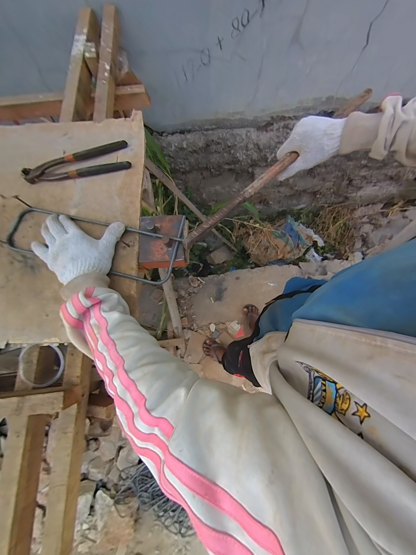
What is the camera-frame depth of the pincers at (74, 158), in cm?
44.4
